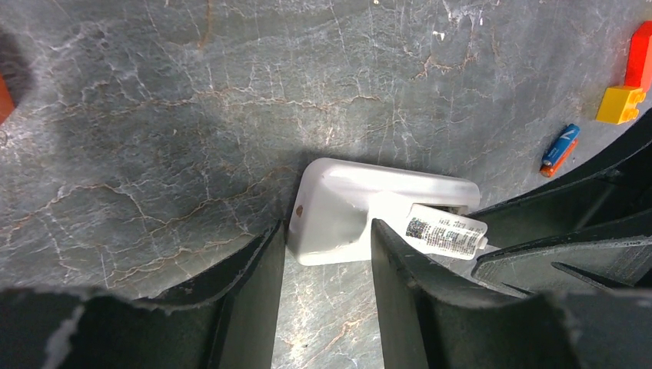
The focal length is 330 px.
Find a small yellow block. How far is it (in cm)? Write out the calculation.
Pixel: (617, 111)
Endpoints: (615, 123), (627, 87)
Size in pixels = √((627 − 615)² + (123 − 87)²) = 38 px
True size ≈ 3.3 cm
Distance = focal length × true size ÷ size in pixels = 330 × 3.3 ÷ 38 = 28.7 cm
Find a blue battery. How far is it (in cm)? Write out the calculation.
Pixel: (557, 149)
Endpoints: (545, 165), (576, 126)
Size in pixels = √((576 − 545)² + (165 − 126)²) = 50 px
True size ≈ 4.5 cm
Distance = focal length × true size ÷ size in pixels = 330 × 4.5 ÷ 50 = 29.7 cm
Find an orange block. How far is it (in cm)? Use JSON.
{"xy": [5, 98], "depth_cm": 8.3}
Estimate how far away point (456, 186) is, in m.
0.187
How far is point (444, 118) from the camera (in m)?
0.190
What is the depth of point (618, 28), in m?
0.281
